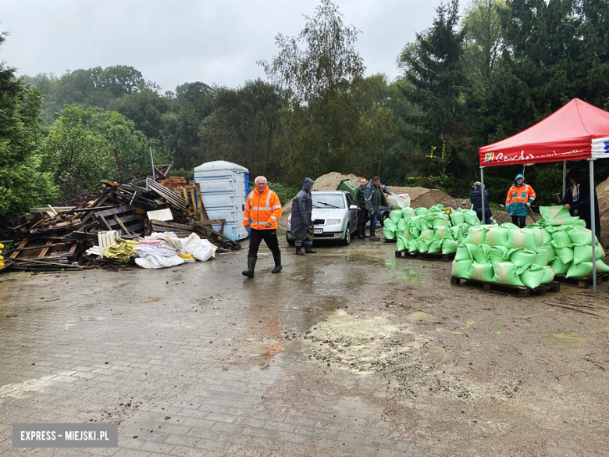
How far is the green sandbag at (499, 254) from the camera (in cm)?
658.2
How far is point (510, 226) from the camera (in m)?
6.82
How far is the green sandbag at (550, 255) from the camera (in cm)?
716.0
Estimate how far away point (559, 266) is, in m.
7.07
